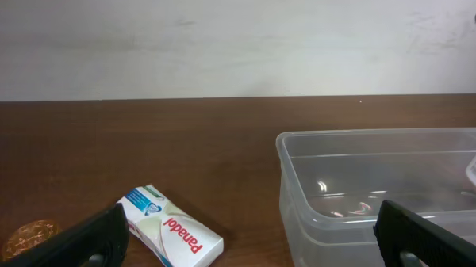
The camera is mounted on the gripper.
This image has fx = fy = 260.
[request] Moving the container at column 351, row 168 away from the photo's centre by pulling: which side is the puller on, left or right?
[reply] right
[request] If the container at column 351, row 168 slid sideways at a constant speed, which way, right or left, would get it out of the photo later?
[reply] left
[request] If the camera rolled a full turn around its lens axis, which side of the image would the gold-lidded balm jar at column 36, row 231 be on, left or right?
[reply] left
